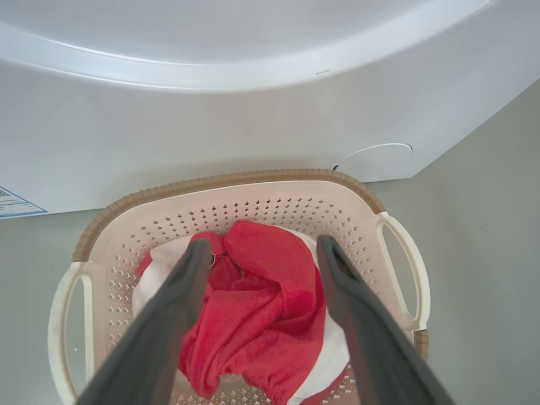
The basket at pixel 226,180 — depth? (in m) 0.268 meters
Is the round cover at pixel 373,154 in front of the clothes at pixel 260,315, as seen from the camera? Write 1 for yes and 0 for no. 0
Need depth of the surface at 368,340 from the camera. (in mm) 61 millimeters
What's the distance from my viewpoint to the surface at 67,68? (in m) 0.159 meters
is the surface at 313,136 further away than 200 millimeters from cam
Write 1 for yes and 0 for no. 1
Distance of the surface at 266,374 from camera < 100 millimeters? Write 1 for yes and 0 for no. 0
